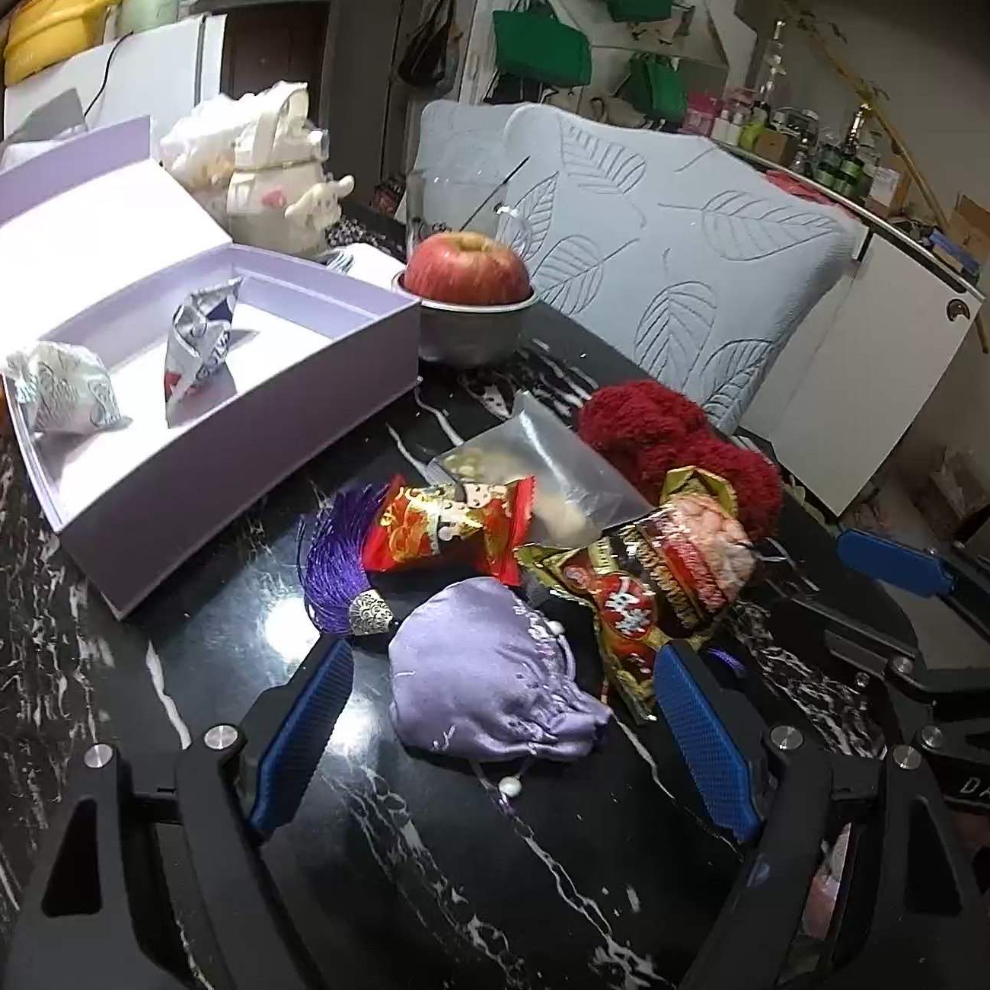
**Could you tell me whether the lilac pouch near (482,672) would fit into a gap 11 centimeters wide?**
Yes

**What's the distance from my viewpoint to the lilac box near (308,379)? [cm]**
20

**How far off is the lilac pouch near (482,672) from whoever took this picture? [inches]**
5

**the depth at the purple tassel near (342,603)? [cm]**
17

